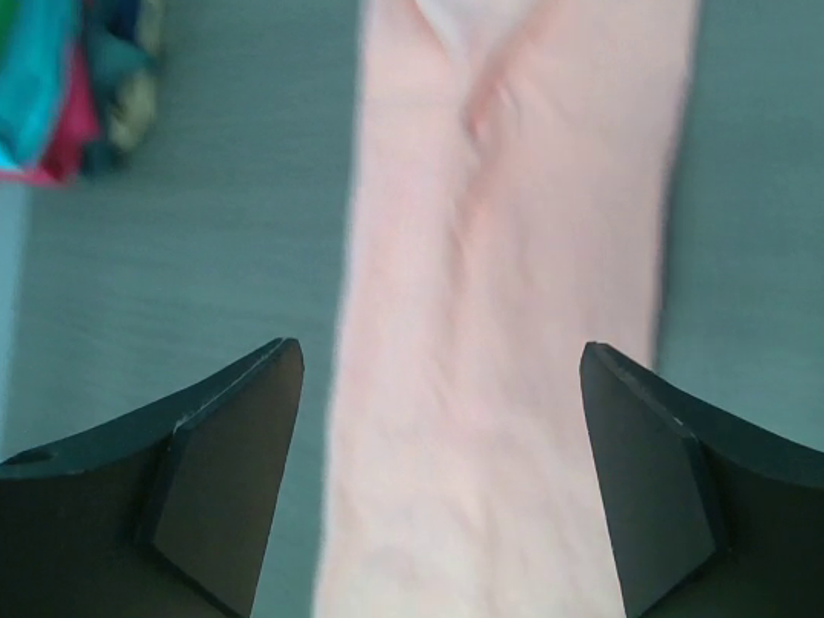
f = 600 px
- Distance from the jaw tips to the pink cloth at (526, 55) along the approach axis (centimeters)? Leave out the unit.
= 25.7
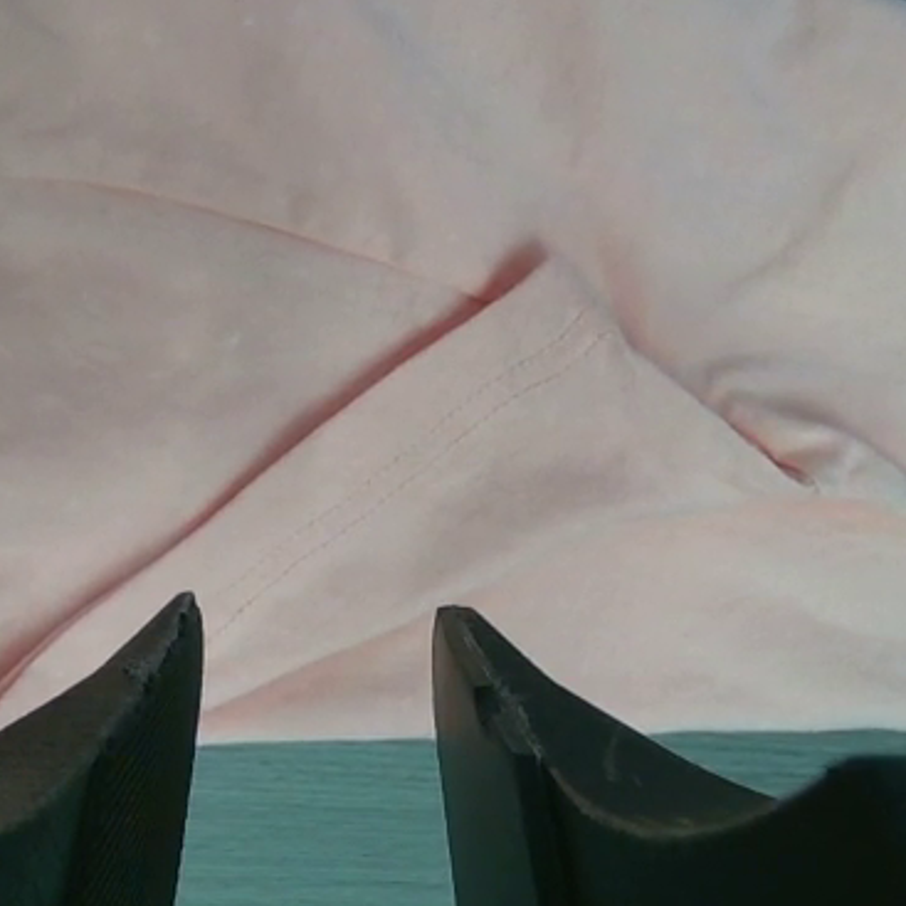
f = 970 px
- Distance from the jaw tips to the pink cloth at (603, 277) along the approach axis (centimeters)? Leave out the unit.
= 11.2
